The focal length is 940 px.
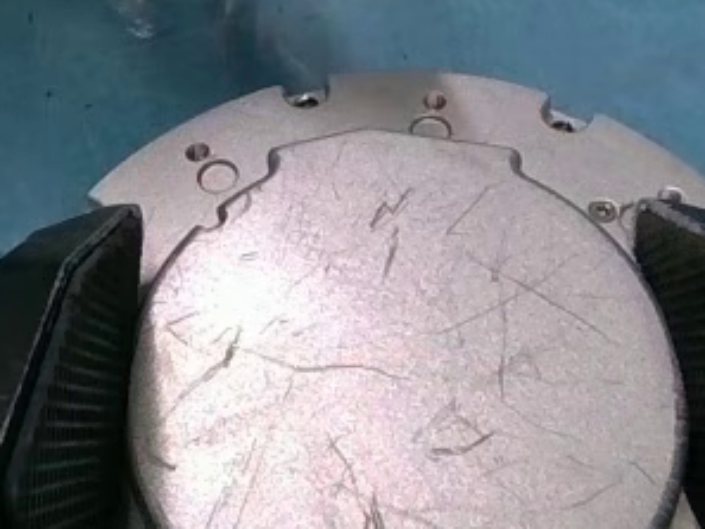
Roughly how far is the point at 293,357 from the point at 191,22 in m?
0.112

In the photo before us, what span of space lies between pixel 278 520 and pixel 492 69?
0.383ft

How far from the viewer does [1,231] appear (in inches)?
6.25

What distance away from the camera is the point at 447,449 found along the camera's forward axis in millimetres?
86

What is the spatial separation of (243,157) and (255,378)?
0.031 metres

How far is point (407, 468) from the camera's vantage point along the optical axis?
3.34 inches

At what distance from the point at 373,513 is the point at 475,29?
0.123 m

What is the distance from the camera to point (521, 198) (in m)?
0.104

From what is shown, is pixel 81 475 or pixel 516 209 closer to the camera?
pixel 81 475

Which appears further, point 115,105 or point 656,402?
point 115,105

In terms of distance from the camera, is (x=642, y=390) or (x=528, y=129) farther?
(x=528, y=129)

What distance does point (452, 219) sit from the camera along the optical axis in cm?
10.1

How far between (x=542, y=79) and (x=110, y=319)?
0.369ft

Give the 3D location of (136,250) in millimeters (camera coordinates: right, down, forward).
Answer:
(-23, -1, 99)

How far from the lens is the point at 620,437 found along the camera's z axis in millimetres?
88

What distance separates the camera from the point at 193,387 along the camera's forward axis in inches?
3.56

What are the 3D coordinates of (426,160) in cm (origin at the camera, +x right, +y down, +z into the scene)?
(0.8, -1.2, 10.7)

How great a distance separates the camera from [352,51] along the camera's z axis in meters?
0.180

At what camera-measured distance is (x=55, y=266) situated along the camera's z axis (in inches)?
3.26

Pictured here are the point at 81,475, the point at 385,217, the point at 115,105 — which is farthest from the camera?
the point at 115,105

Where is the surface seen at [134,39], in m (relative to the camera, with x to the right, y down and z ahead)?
(-0.043, -0.045, 0.182)

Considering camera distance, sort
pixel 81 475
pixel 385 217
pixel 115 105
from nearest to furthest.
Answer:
1. pixel 81 475
2. pixel 385 217
3. pixel 115 105

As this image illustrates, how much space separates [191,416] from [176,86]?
0.331ft
